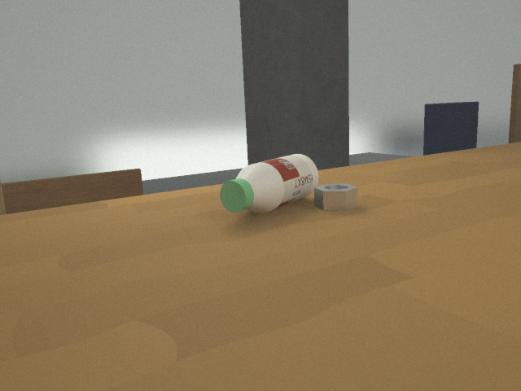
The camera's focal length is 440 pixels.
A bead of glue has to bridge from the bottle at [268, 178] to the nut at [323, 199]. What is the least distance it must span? 0.5 inches.
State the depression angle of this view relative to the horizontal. 12°.
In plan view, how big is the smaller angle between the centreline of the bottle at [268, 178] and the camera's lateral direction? 56°.
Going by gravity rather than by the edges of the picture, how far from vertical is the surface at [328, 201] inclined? 0°.
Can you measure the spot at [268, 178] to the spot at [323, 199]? 2.5 inches.
